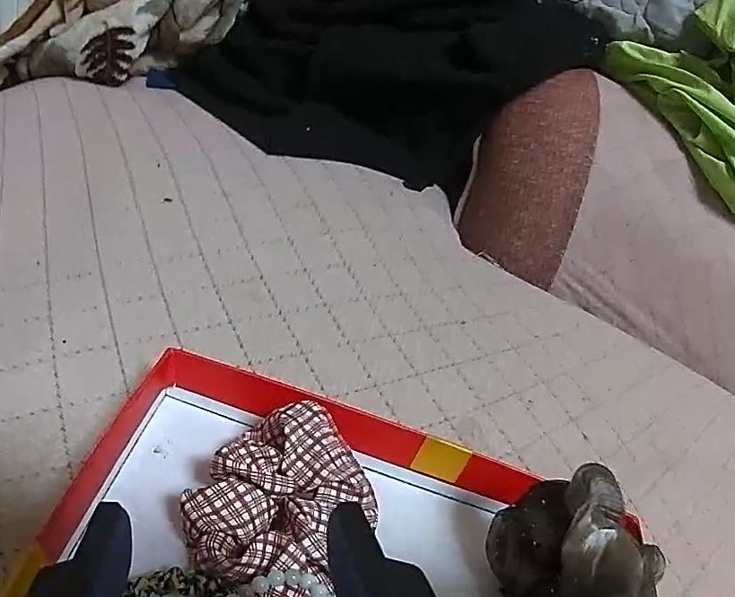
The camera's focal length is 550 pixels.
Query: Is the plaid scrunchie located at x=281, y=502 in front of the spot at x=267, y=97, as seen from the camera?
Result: yes
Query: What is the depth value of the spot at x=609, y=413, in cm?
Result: 38.0
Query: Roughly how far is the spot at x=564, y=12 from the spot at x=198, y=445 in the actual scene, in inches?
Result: 23.6
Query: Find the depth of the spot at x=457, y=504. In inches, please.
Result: 10.1
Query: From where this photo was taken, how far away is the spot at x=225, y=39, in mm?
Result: 569
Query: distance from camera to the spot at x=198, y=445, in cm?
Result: 23.1
